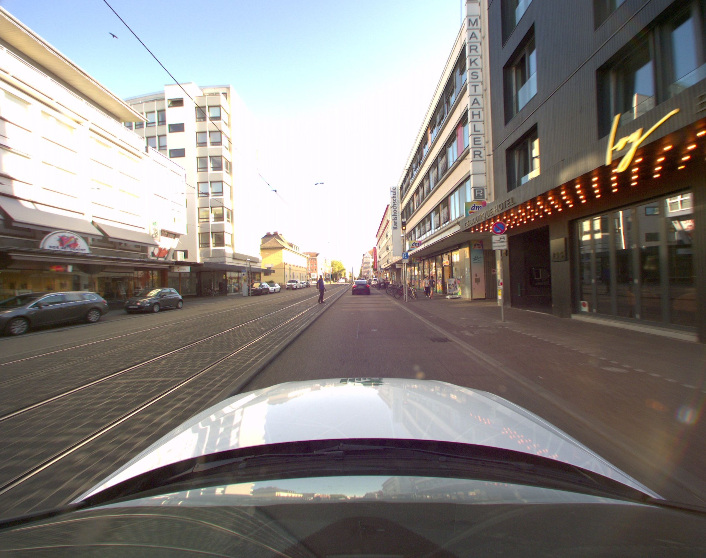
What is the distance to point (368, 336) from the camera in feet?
23.4

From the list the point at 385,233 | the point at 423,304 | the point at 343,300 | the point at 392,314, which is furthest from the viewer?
the point at 385,233

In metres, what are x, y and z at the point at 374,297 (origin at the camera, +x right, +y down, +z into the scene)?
(1.42, 1.70, 23.20)

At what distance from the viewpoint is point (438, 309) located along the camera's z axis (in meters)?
12.7

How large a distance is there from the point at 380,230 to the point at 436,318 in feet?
225

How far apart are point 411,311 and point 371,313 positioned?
1.95 meters

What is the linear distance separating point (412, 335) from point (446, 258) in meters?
13.2

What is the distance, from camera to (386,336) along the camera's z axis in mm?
7149

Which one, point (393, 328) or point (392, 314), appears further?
point (392, 314)

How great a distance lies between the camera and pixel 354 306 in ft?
50.2

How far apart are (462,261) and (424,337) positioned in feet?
34.5

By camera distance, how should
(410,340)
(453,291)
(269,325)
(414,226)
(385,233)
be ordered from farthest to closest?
(385,233) > (414,226) > (453,291) > (269,325) > (410,340)

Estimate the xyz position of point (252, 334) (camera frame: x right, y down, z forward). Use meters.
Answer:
(-2.98, 1.61, 7.46)

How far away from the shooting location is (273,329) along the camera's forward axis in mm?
8149

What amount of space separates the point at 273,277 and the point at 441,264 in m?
44.8

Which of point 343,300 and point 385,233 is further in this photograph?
point 385,233

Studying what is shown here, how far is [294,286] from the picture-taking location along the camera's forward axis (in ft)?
169

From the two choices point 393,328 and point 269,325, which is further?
point 269,325

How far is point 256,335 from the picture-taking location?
7294 millimetres

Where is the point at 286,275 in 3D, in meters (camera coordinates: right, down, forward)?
(-16.25, -0.49, 60.02)

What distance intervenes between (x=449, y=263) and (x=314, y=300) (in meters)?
10.2

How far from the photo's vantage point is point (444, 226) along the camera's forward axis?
1921 cm

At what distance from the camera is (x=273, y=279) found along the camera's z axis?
5768cm
